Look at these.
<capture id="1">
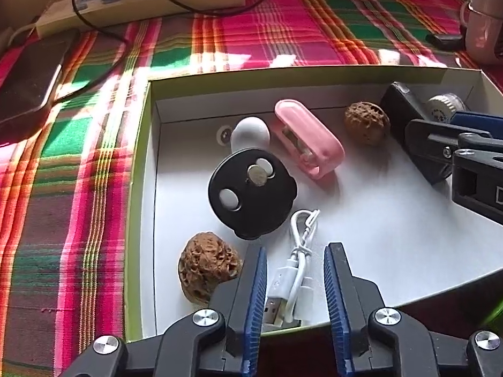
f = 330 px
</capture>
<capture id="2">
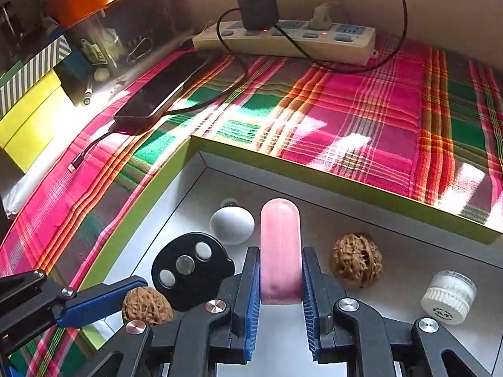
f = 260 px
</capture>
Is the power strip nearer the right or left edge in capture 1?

left

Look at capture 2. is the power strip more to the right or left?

right

